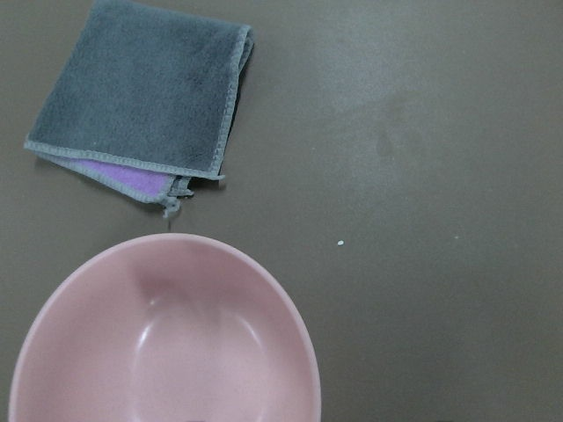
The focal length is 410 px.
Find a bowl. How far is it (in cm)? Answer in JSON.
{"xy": [171, 329], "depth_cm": 22.7}
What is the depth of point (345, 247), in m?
0.229
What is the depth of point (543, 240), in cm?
21.4
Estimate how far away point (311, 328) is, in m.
0.221
